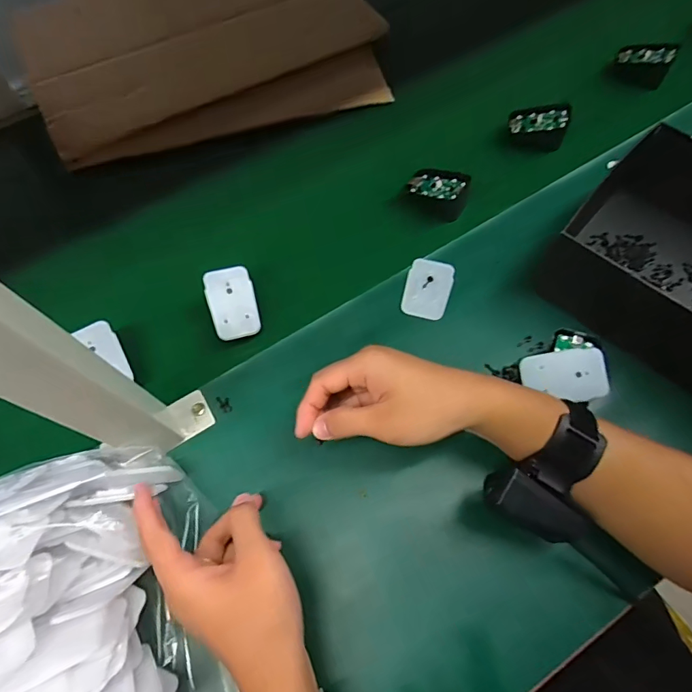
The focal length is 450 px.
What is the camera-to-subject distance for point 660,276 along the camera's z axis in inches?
18.01

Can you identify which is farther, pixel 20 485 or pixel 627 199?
pixel 627 199

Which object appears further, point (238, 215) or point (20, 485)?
point (238, 215)

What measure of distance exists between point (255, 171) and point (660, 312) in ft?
1.90

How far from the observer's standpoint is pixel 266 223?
73.0 cm

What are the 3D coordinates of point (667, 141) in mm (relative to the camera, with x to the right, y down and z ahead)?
(318, -202, 441)

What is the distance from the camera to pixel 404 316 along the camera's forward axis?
17.61 inches

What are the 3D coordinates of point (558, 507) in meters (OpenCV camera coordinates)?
(0.151, 0.114, 0.316)

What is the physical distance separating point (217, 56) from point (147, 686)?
0.77 m

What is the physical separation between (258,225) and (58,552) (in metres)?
0.53

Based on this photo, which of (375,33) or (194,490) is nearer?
(194,490)

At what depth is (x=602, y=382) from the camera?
37.6 centimetres

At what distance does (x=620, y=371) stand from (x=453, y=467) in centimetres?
20.2

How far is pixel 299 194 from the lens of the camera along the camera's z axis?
2.323 ft

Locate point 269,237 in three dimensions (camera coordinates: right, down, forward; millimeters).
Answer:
(-123, -176, 735)

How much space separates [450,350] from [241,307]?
8.24 inches

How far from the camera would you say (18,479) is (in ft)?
1.13

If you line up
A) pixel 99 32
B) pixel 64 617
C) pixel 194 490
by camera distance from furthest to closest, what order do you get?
pixel 99 32 > pixel 194 490 > pixel 64 617

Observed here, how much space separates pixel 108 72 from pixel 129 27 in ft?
0.63

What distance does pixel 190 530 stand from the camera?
0.37 meters

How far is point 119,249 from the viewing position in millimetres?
713

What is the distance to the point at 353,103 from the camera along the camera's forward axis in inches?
23.91

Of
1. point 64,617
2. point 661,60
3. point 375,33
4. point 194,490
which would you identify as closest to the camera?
point 64,617
